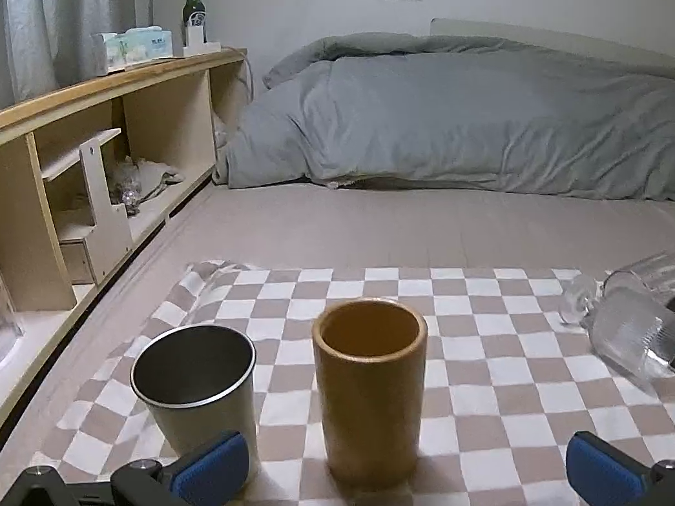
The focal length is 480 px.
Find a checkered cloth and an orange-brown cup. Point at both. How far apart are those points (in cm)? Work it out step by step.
Checkered cloth: pixel (473, 401), depth ≈ 41.5 cm
Orange-brown cup: pixel (370, 388), depth ≈ 28.1 cm
Offset across the image ≈ 8.5 cm
Depth offset = 41.5 - 28.1 = 13.4 cm
Straight-line distance = √(offset across the image² + depth offset²) = √(8.5² + 13.4²) = 15.9 cm
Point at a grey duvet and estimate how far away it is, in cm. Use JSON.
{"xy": [506, 130], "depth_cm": 109.5}
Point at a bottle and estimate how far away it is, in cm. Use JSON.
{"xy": [192, 10], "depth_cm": 111.9}
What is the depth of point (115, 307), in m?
0.60
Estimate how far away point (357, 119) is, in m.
1.05
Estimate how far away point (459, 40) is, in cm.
123.8
